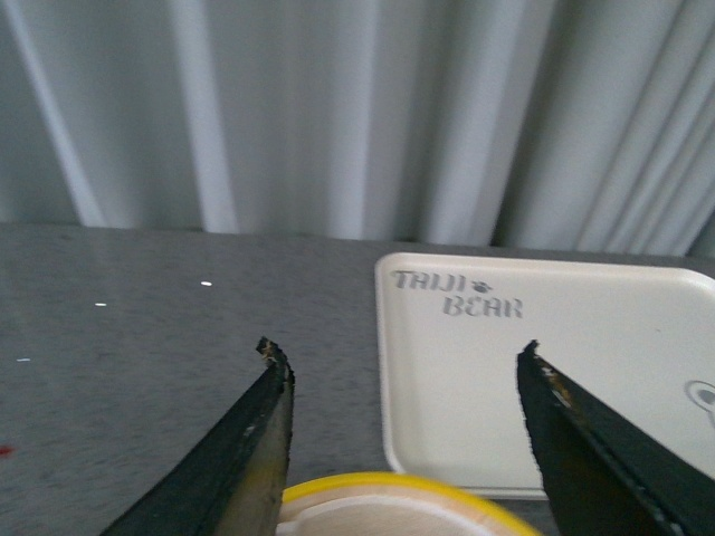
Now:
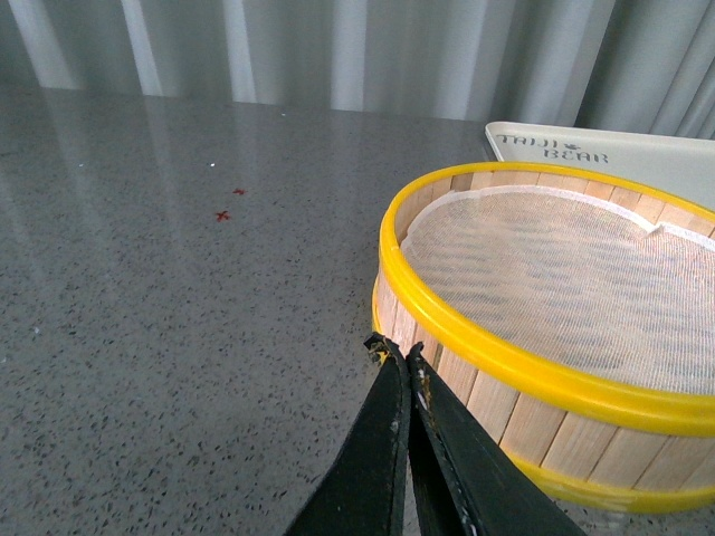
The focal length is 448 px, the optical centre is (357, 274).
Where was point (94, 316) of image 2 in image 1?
out of view
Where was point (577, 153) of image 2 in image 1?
[485, 301]
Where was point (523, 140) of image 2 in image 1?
[424, 278]
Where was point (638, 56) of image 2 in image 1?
[558, 179]
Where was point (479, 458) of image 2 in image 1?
on the gripper
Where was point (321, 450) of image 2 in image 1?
out of view
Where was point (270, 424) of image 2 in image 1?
out of view
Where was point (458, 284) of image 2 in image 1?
out of view
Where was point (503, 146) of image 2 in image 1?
[394, 296]
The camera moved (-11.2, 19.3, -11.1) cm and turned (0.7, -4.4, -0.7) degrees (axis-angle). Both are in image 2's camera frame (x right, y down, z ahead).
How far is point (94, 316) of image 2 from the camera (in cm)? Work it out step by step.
Same point in image 1: out of view, so can't triangulate
Depth ~ 26.3 cm
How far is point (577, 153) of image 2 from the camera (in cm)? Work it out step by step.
Same point in image 1: (485, 301)
Lens distortion: small
With the camera's turn undone = (485, 301) rotated by (-0.7, 4.4, 0.7) degrees = (523, 309)
Disparity in y = 309 - 153 = 156 px
Pixels from centre = 309 - 274 = 35 px
Depth = (focal length * move down - pixels from centre * move ahead) / disparity = (448 * 19.3 - 35 * (-11.1)) / 156 = (8646.4 - (-388.5)) / 156 = 9034.9 / 156 = 57.9 cm
